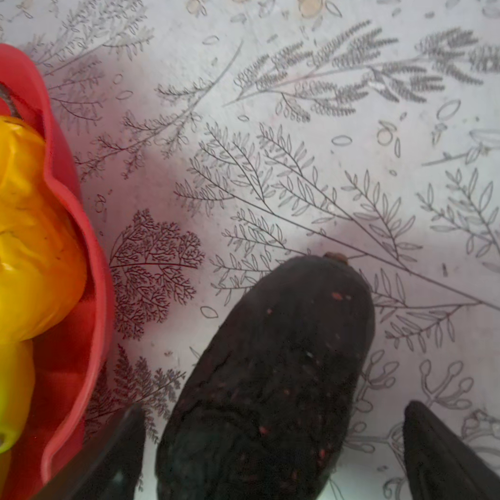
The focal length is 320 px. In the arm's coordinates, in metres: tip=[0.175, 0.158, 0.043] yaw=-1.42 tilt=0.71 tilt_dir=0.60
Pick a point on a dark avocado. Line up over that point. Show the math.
Dark avocado: at (256, 428)
Going straight down, the gripper lands at: (271, 420)
Offset right in the picture ~ 0.003 m
Offset up in the picture ~ 0.005 m (as if seen from straight overhead; perspective puts the point's pixel below the landing spot)
Picture right, in the arm's axes = (cos(yaw), sin(yaw)) = (cos(-1.42), sin(-1.42)) = (0.150, -0.989)
Picture up, in the arm's axes = (-sin(yaw), cos(yaw)) = (0.989, 0.150)
Move = offset right * picture right + offset up * picture up = 0.003 * (0.150, -0.989) + 0.005 * (0.989, 0.150) = (0.005, -0.002) m
Target = tip + move = (0.175, 0.158) + (0.005, -0.002) = (0.180, 0.156) m
Distance to move = sqrt(0.005**2 + (-0.002)**2) = 0.005 m
Lined up to begin with (within 0.02 m)? 0.005 < 0.02, so yes
